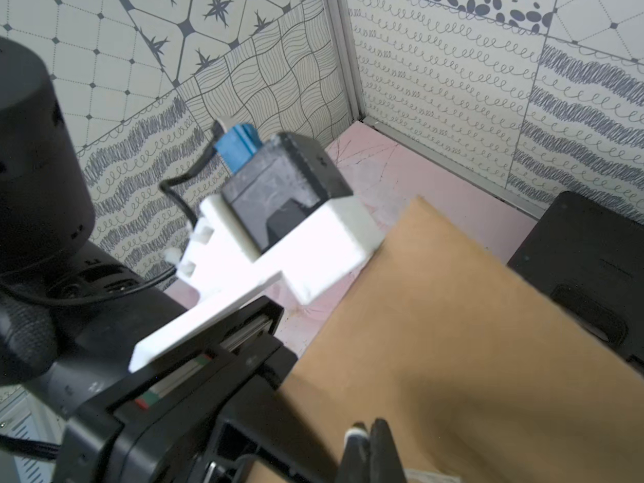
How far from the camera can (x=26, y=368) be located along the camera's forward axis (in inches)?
5.47

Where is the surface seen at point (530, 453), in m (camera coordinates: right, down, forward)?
(0.064, 0.061, 0.098)

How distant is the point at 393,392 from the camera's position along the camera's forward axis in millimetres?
114

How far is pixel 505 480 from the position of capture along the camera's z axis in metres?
0.104

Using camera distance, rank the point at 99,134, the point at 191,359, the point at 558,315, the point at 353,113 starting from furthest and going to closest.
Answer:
the point at 353,113 → the point at 99,134 → the point at 191,359 → the point at 558,315

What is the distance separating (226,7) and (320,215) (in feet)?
1.904

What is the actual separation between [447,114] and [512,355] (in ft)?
2.019

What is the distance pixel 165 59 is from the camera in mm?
539

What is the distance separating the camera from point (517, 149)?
1.794 feet

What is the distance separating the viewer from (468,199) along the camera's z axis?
0.620 m

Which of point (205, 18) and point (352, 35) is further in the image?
point (352, 35)

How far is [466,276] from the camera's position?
0.317ft

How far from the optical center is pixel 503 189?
2.047 feet

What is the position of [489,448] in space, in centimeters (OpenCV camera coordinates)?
(5.4, 6.2, 10.4)

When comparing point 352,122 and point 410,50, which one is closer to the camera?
point 410,50

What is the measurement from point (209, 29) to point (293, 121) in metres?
0.231

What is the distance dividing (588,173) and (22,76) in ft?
1.990
